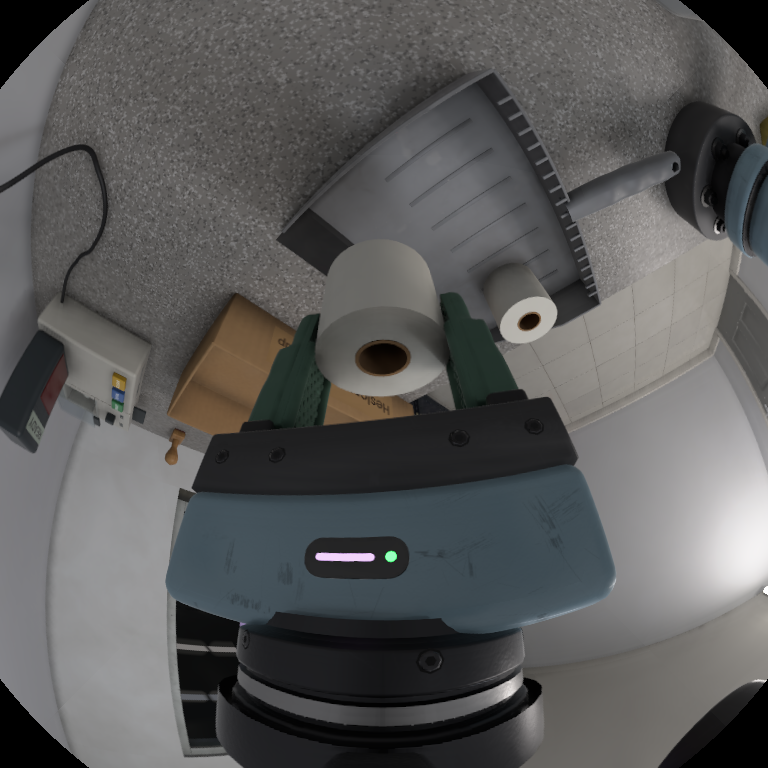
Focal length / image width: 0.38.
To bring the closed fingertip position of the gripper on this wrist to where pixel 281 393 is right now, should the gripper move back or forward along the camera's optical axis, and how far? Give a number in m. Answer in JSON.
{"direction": "back", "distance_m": 0.051}

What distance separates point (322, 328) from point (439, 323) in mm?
47

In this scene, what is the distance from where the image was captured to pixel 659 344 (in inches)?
66.53

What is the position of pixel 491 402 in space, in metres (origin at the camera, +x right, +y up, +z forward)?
(0.030, -0.005, 0.078)

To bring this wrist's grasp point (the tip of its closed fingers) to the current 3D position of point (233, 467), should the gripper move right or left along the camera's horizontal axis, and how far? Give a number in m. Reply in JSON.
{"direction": "left", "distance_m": 0.038}

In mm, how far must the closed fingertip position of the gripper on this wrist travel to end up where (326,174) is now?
146

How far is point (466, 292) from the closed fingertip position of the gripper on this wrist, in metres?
0.173

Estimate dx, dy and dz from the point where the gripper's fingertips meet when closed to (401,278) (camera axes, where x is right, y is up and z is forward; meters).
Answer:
(0.008, 0.014, -0.033)

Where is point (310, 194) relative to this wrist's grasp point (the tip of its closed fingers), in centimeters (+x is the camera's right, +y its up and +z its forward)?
(-6.0, 12.4, 4.8)

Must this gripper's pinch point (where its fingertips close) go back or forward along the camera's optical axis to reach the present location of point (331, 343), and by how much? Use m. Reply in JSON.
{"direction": "back", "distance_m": 0.032}

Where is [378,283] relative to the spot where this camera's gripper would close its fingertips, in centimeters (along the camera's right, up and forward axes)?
(-0.2, 1.0, -3.8)

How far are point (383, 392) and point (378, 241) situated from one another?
0.078 meters

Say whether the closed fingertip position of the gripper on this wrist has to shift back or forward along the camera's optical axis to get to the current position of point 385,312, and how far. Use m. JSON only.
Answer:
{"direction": "back", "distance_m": 0.044}

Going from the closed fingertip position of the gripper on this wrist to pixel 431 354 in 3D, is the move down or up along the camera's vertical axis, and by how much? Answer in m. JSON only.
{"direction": "down", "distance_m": 0.018}

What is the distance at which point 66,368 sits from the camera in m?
0.233

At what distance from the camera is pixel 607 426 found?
7.931 ft

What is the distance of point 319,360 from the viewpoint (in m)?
0.127

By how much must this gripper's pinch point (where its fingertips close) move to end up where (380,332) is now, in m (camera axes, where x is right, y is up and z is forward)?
(-0.001, -0.010, -0.035)

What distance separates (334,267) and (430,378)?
74 millimetres

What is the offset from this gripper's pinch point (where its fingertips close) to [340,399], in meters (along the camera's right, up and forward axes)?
(-0.050, -0.049, 0.185)
